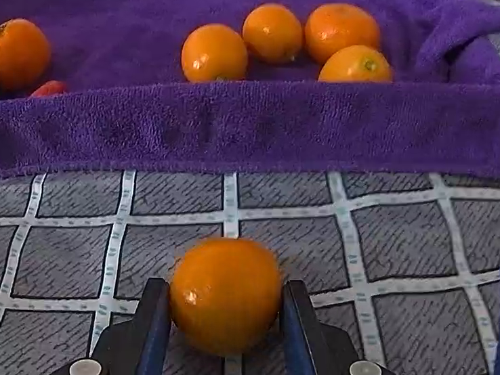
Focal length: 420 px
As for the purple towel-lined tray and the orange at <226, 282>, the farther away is the purple towel-lined tray.
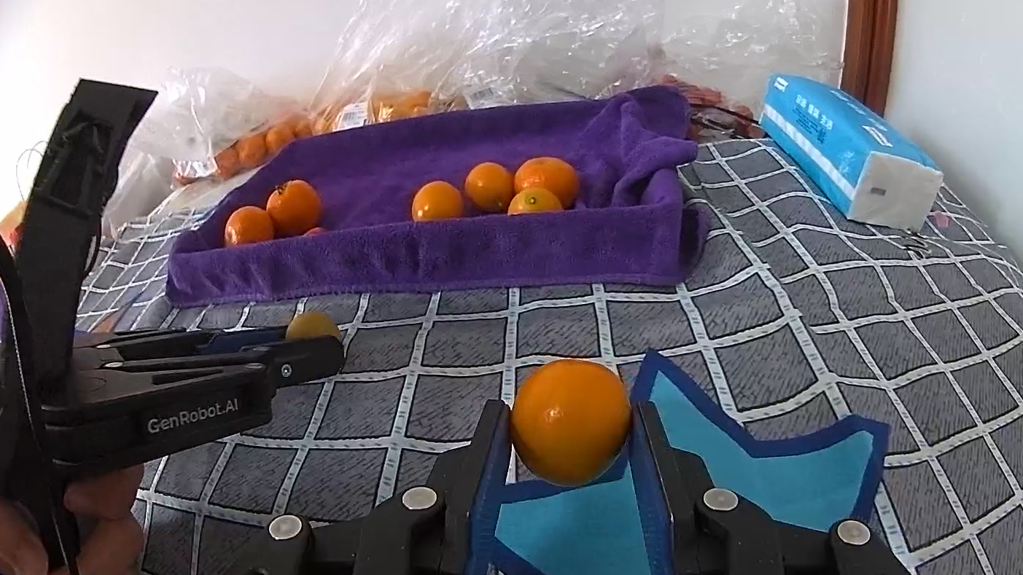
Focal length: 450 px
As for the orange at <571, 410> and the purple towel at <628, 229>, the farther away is the purple towel.
